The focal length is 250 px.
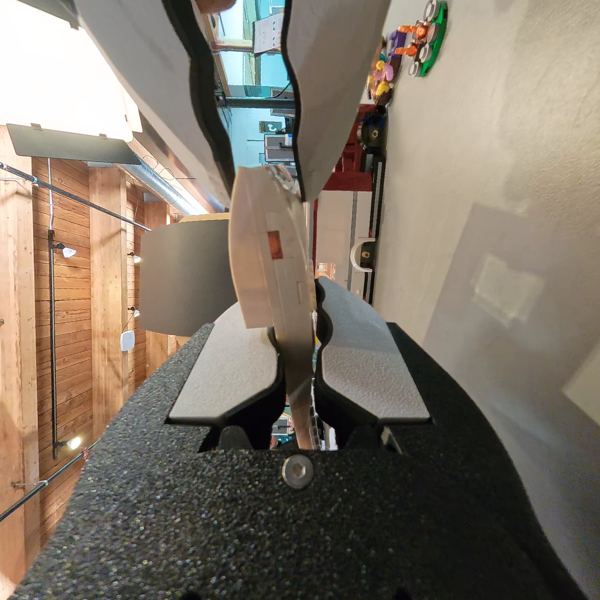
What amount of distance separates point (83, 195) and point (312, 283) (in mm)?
4238

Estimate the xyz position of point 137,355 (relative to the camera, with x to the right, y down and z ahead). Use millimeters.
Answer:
(-2647, 901, 4112)

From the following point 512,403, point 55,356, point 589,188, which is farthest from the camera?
point 55,356

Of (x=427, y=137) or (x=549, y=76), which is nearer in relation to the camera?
(x=549, y=76)

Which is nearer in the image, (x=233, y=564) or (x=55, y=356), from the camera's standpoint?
(x=233, y=564)

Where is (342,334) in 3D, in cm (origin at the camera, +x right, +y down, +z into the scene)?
(1.5, 1.2, 8.9)

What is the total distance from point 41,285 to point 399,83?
361.6 cm

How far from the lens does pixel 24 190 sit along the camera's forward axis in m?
2.029

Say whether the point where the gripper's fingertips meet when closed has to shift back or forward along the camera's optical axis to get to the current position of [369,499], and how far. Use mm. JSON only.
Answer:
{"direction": "back", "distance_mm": 98}

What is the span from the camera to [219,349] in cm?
8.3

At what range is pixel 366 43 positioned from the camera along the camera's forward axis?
2.40 inches

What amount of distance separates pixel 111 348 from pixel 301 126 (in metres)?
4.059

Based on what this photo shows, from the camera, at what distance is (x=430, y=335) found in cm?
14.8

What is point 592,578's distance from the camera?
70mm

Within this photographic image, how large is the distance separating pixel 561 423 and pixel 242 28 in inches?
269.39

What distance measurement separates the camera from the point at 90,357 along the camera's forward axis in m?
3.219

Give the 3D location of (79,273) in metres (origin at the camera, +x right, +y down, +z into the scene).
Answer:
(-2.665, -0.315, 3.043)

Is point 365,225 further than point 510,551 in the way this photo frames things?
Yes

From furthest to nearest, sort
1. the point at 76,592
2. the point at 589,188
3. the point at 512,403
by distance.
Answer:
the point at 512,403
the point at 589,188
the point at 76,592

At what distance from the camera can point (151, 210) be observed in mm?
4379

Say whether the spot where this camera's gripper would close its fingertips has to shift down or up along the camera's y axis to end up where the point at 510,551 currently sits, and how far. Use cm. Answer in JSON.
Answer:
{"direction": "down", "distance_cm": 5.0}

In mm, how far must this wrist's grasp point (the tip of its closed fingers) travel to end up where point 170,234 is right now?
638

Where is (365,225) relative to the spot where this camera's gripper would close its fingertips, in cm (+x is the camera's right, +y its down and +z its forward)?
(6.1, -5.9, 8.9)

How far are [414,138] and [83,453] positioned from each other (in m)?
3.655

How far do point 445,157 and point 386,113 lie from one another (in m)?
0.115

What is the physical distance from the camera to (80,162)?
3071mm

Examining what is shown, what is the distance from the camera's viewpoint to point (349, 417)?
6.7 cm
